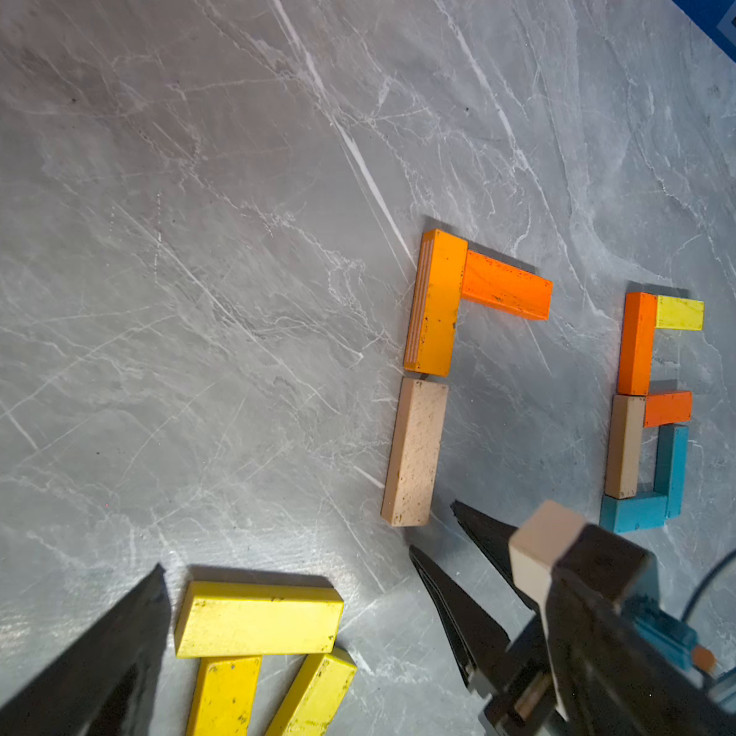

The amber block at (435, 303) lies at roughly 266mm from the camera.
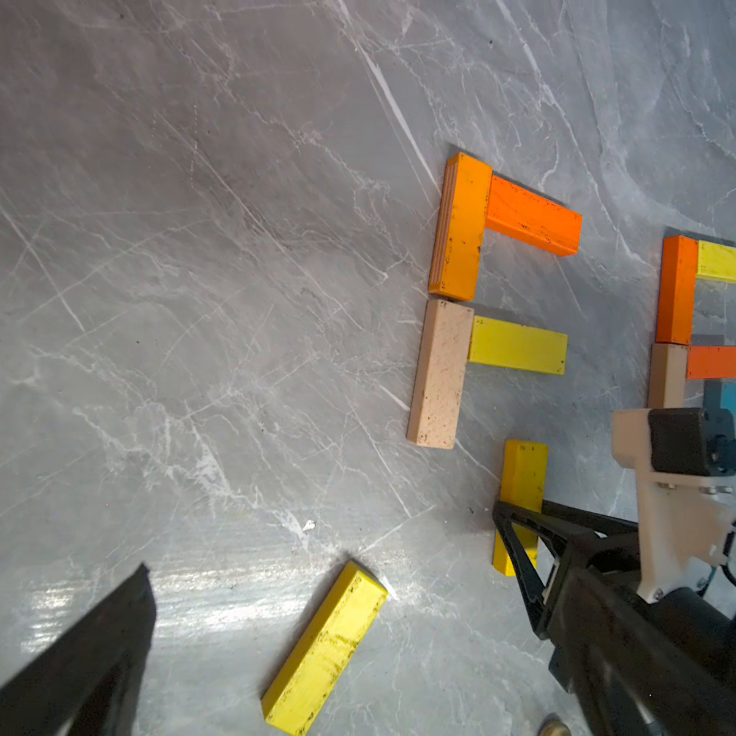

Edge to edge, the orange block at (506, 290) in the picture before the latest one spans 32mm.
